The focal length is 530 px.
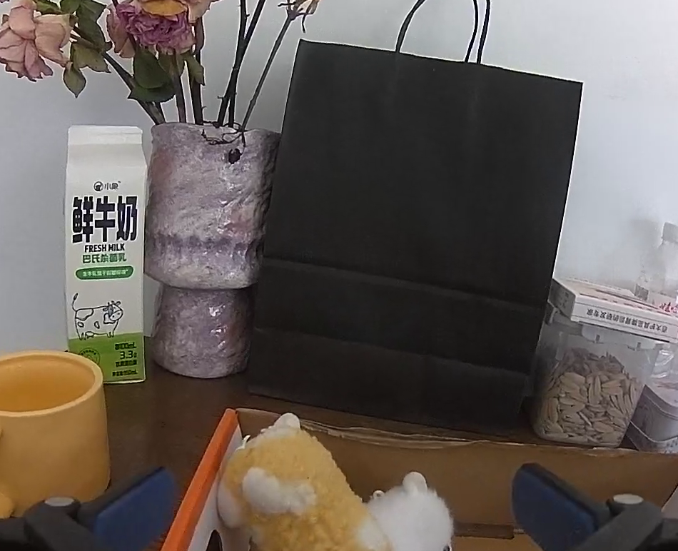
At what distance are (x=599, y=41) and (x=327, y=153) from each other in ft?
1.100

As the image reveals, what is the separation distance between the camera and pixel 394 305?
46.7cm

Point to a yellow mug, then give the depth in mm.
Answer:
[33,425], 249 mm

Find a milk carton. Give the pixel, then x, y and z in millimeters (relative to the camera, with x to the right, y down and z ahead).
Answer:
(105,253), at (-202, -23, 433)

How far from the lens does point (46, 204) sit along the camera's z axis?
0.608 metres

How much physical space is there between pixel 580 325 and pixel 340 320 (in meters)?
0.213

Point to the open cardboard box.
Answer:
(596, 482)

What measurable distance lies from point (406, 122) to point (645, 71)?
304mm

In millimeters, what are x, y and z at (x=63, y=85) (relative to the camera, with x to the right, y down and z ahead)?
(-343, -248, 577)

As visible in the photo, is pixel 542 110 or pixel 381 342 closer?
pixel 542 110

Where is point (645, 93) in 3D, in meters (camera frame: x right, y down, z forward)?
(0.337, -0.213, 0.500)

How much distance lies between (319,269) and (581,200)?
0.296 meters

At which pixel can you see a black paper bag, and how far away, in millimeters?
[411, 239], 456 millimeters

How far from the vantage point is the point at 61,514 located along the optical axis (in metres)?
0.082

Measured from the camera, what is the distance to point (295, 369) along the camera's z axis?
48.7cm

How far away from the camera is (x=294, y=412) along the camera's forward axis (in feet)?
1.555

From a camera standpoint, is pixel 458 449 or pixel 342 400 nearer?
pixel 458 449

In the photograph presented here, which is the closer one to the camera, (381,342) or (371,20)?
(381,342)

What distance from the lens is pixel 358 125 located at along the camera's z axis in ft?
1.479

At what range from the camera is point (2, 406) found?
0.296 m

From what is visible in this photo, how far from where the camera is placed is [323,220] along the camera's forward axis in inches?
18.30
